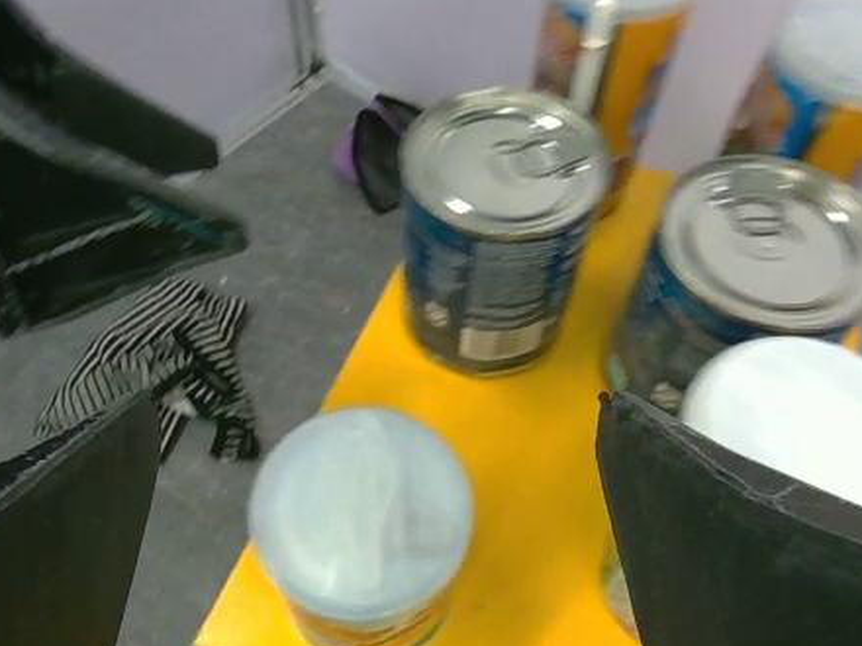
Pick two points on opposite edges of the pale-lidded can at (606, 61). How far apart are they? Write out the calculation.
Physical size: about 6.0 cm
Endpoints: (540, 39), (660, 79)
Apparent size = sqrt((660 - 540)^2 + (79 - 39)^2) = 126 px
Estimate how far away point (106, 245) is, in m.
0.25
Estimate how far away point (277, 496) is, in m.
0.26
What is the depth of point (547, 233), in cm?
29.5
